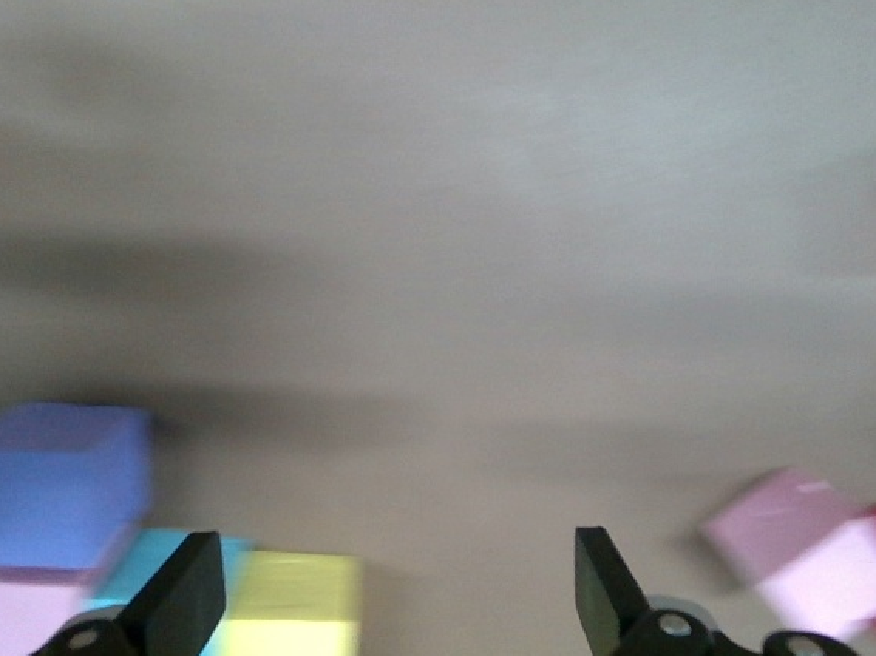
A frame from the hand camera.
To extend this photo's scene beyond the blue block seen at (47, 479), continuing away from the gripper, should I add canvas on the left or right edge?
left
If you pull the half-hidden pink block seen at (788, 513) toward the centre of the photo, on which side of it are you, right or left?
left
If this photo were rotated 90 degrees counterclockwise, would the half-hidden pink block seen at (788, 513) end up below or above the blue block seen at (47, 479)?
above
